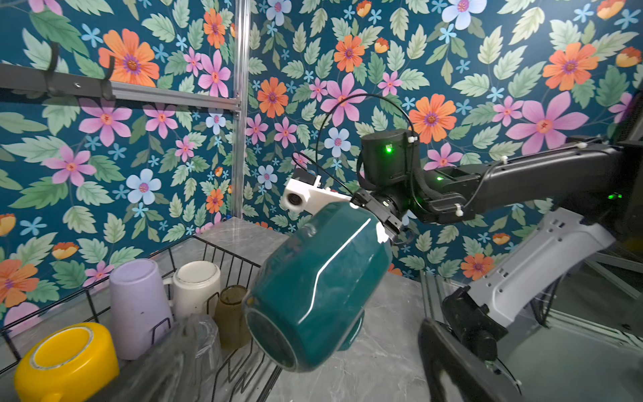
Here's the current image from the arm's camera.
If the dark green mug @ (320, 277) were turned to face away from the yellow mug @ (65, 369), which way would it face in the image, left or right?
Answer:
right
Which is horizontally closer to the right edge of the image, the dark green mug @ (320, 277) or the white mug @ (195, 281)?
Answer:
the dark green mug
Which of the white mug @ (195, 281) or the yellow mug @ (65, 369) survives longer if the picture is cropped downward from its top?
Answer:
the yellow mug
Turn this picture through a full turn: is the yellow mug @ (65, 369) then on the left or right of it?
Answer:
left
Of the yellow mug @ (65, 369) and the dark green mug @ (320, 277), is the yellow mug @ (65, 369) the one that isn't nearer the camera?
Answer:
yes
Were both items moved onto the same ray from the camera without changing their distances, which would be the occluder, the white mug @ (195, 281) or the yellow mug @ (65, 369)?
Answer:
the yellow mug
